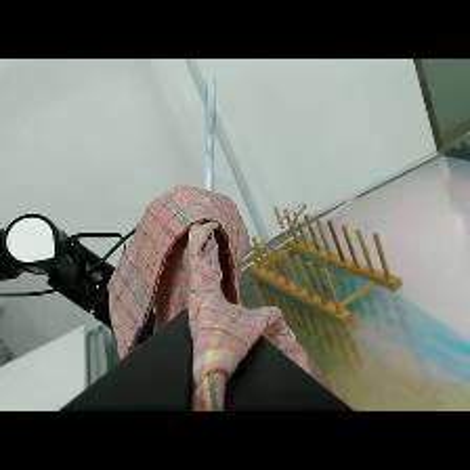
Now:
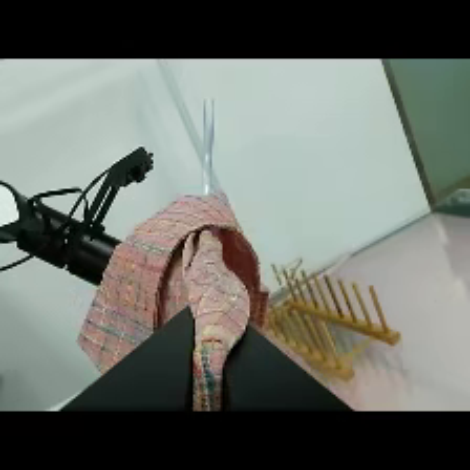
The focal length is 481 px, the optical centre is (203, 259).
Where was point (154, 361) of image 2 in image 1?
on the gripper
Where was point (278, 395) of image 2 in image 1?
on the gripper
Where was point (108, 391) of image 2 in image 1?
on the gripper
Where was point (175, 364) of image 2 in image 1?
on the gripper
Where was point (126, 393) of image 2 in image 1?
on the gripper
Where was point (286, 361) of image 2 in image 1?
on the gripper
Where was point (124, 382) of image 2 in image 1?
on the gripper
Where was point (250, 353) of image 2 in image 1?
on the gripper
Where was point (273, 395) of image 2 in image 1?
on the gripper
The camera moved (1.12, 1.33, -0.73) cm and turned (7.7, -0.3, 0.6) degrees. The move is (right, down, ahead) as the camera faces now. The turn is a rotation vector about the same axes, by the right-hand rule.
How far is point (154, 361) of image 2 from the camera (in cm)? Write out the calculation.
In image 1: it moves with the camera, so can't triangulate
Estimated depth ~ 12.0 cm
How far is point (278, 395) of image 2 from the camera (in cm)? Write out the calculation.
In image 1: it moves with the camera, so can't triangulate
Estimated depth ~ 9.8 cm
